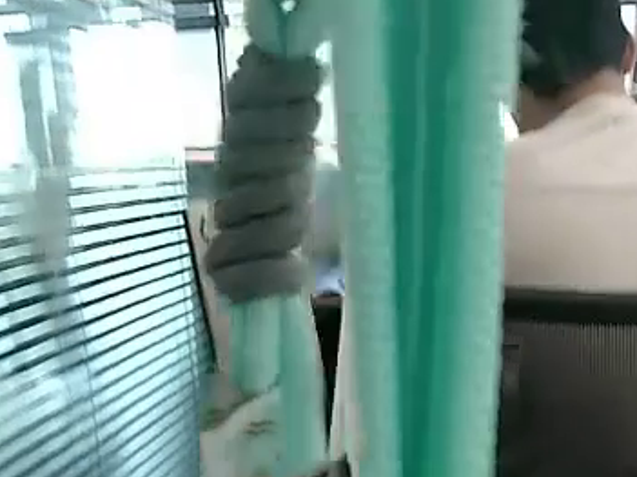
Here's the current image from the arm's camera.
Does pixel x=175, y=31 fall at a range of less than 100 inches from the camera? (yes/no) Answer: Yes.
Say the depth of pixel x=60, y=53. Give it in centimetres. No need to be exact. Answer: 100 centimetres.
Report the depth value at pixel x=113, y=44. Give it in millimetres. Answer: 1092 millimetres.
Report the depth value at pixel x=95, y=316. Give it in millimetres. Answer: 1011 millimetres.
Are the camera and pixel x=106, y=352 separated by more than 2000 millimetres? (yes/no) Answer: No.
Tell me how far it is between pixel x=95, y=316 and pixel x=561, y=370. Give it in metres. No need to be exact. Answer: 0.57 metres.
